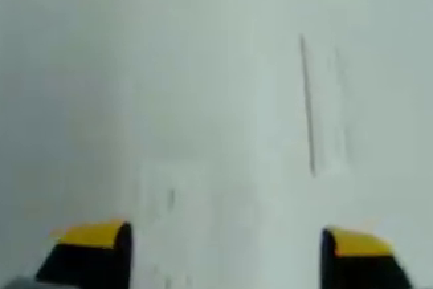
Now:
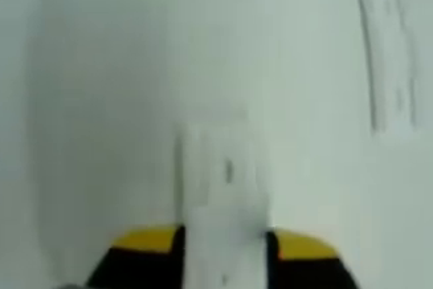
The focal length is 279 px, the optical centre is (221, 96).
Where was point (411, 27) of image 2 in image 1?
[348, 79]
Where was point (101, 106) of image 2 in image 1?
[73, 145]
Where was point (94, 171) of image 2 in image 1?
[66, 202]
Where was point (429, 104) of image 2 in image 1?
[365, 146]
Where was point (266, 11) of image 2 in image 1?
[219, 68]
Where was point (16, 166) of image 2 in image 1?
out of view
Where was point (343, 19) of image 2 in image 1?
[286, 75]
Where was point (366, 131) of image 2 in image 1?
[304, 172]
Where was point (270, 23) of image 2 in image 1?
[222, 79]
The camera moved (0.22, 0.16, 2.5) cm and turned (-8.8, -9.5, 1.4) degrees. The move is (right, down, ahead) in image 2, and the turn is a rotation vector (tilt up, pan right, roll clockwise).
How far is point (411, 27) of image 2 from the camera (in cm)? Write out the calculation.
In image 1: (348, 79)
Lens distortion: too large to triangulate
Estimated depth ≈ 15.0 cm
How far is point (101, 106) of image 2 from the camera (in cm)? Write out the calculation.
In image 1: (73, 145)
Lens distortion: too large to triangulate
Estimated depth ≈ 13.9 cm
